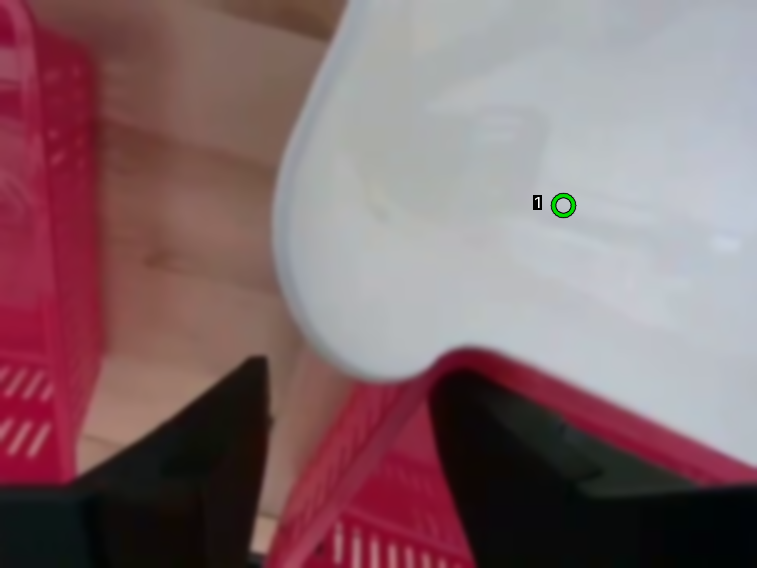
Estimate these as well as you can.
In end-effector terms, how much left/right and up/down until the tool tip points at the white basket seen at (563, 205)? Right by 7.7 centimeters, up by 2.1 centimeters
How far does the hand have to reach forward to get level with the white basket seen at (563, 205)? 7.8 centimeters
